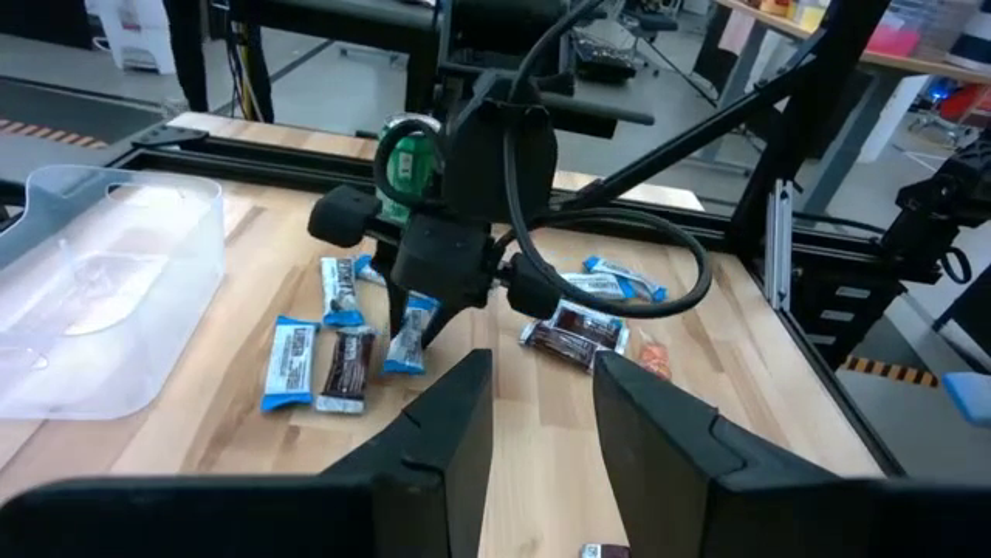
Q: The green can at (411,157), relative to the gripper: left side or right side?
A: To grasp the green can at (411,157), the jaws have to slide left.
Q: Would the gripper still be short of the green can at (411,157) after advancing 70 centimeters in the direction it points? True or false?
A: false
